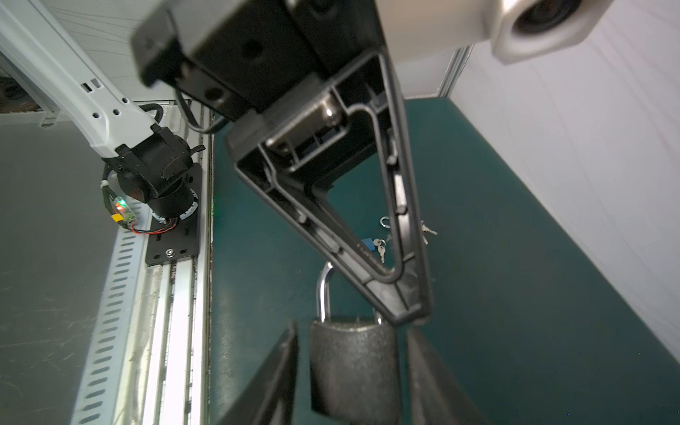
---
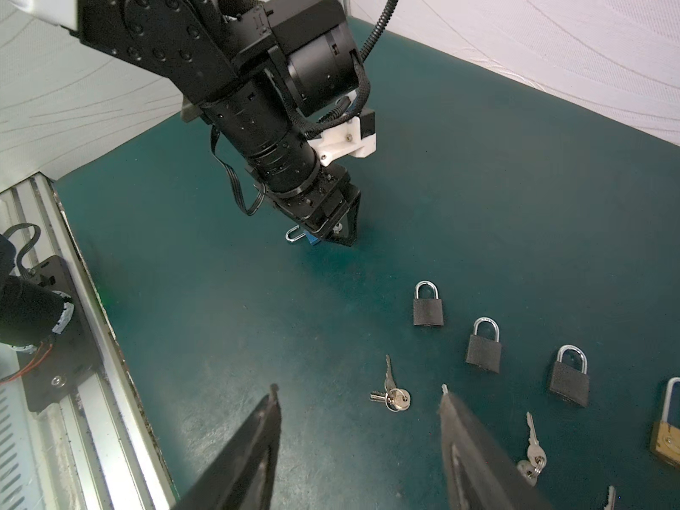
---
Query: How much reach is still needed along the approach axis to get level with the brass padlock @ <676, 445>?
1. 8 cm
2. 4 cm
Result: 1. 8 cm
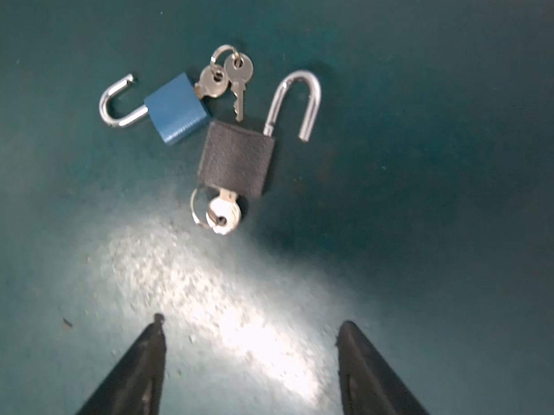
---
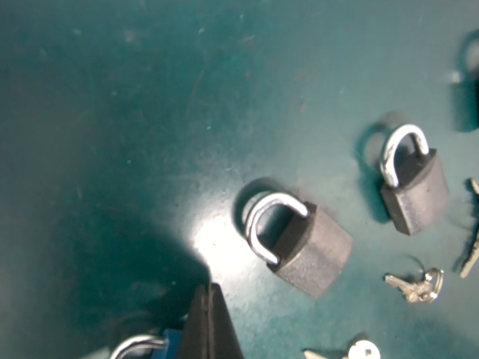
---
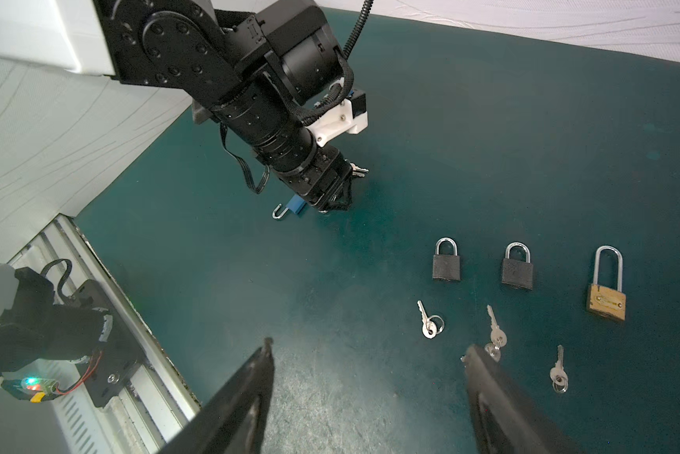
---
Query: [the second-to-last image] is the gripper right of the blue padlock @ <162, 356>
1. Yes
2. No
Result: 1. Yes
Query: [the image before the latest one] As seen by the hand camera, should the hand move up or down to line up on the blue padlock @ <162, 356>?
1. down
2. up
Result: 1. down
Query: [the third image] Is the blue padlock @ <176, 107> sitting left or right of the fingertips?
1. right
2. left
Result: 2. left
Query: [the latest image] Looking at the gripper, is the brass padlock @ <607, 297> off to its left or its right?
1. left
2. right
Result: 2. right
